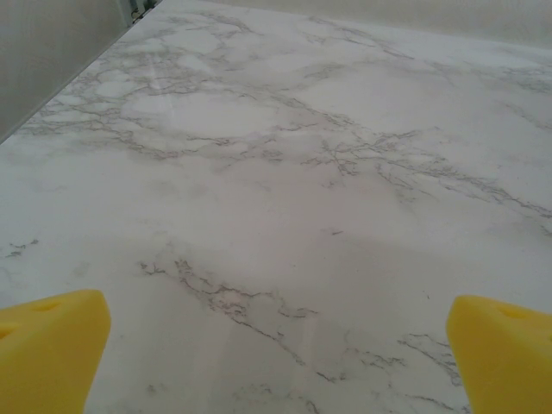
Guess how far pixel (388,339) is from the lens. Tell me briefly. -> Somewhere near 0.161 m.
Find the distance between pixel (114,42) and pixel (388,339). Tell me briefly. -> About 0.353 m, straight-line.
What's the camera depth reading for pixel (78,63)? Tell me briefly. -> 0.338 m.
